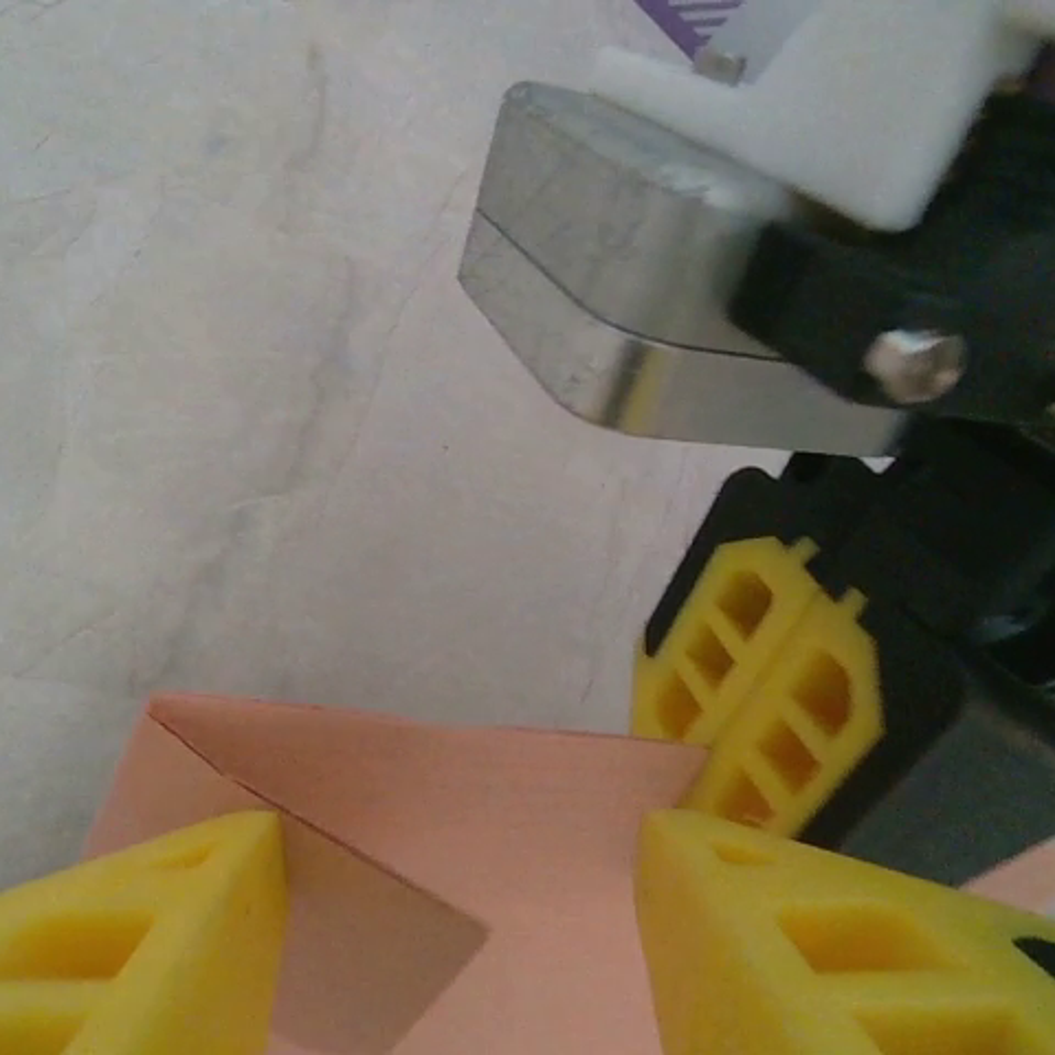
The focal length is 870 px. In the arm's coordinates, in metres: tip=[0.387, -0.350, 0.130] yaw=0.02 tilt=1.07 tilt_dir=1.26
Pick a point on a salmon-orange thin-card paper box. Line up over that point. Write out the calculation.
Salmon-orange thin-card paper box: at (458, 858)
Spot straight below the gripper: (359, 886)
Error right in the picture: about 0.016 m
Error up in the picture: about 0.005 m
Picture right, in the arm's axes = (cos(yaw), sin(yaw)) = (cos(0.02), sin(0.02)) = (1.000, 0.020)
Picture up, in the arm's axes = (-sin(yaw), cos(yaw)) = (-0.020, 1.000)
Move = error right * picture right + error up * picture up = 0.016 * (1.000, 0.020) + 0.005 * (-0.020, 1.000) = (0.016, 0.005) m
New position = tip + move = (0.387, -0.350) + (0.016, 0.005) = (0.403, -0.345) m
Distance to move = sqrt(0.016^2 + 0.005^2) = 0.017 m
Lined up before the move (within 0.02 m)? 0.017 < 0.02, so yes
